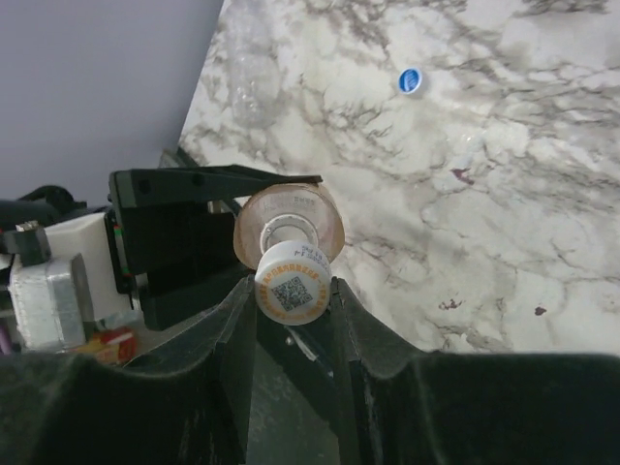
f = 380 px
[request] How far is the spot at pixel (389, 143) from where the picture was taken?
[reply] 17.4 in
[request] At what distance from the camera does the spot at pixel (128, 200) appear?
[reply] 8.3 in
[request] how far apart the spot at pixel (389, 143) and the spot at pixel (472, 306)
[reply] 7.9 in
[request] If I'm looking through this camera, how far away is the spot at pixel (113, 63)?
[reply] 24.8 in
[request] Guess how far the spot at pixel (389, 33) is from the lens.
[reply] 17.3 in
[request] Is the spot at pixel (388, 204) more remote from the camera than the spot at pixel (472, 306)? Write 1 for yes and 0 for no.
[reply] 1
